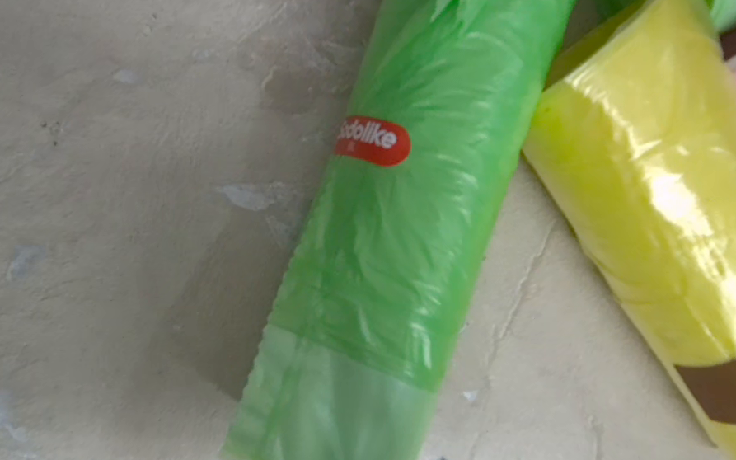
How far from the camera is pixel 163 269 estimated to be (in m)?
0.139

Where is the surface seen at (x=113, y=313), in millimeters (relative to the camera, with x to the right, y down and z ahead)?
(-66, 20, 135)

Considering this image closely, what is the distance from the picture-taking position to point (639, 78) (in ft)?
0.418

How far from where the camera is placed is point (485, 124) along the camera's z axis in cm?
11.6

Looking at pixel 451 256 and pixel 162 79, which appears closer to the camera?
pixel 451 256

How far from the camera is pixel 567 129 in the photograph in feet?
0.436

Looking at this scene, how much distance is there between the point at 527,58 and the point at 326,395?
7.6 centimetres

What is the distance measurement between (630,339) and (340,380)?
0.105 meters

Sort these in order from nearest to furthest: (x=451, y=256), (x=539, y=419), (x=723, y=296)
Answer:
1. (x=451, y=256)
2. (x=723, y=296)
3. (x=539, y=419)

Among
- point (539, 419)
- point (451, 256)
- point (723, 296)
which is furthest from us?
point (539, 419)

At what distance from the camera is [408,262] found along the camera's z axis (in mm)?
114

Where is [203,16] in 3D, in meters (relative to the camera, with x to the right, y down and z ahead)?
(-0.043, -0.051, 0.143)

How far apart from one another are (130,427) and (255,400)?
51 mm

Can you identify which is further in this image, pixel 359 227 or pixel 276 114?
pixel 276 114

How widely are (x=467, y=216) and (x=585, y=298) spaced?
2.85 inches

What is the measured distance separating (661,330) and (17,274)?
16.3 cm

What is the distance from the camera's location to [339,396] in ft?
0.355

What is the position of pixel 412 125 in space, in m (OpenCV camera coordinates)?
(0.008, -0.020, 0.118)

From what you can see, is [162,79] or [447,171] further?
[162,79]

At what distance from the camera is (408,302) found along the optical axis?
0.112m

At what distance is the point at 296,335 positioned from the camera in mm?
111

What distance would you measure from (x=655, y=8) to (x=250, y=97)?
94 millimetres

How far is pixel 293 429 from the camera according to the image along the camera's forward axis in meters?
0.106
